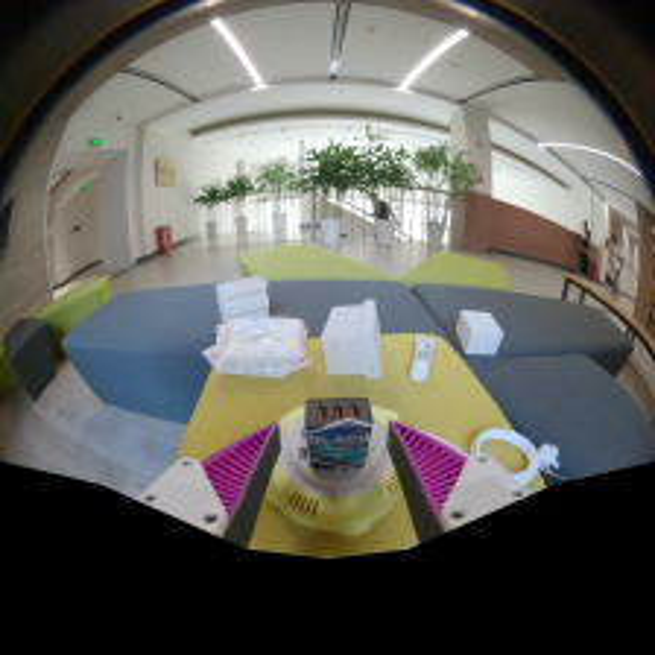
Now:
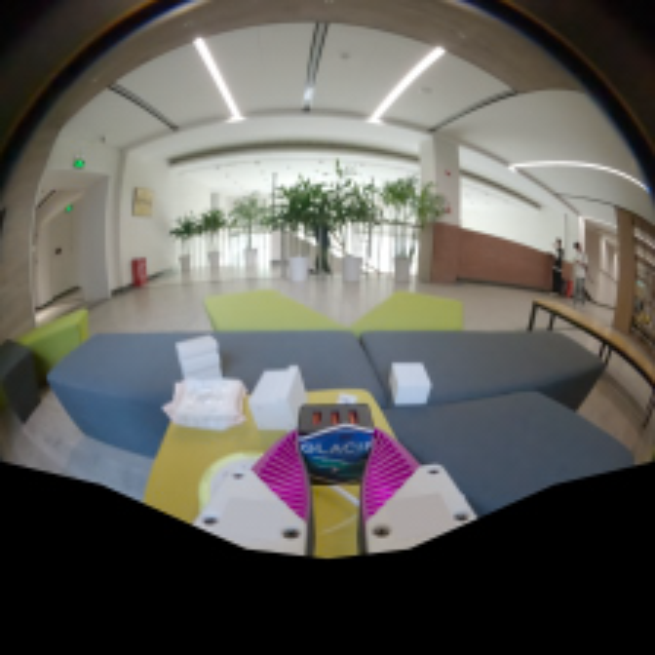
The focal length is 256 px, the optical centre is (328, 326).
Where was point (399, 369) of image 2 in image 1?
[469, 317]
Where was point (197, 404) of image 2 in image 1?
[249, 346]
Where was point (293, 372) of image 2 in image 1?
[371, 307]
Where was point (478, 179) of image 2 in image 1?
[507, 153]
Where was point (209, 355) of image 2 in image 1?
[257, 296]
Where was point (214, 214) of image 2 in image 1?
[241, 180]
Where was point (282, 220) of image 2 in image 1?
[313, 183]
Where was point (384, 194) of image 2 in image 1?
[416, 159]
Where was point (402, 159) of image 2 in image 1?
[431, 128]
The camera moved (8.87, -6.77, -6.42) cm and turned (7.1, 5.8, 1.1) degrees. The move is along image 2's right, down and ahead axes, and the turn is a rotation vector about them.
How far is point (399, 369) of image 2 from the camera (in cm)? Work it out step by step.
Match in image 1: (469, 317)
Lens distortion: too large to triangulate
Estimated depth ≈ 61.2 cm
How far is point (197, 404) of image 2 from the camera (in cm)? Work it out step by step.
Match in image 1: (249, 346)
Lens distortion: too large to triangulate
Estimated depth ≈ 40.7 cm
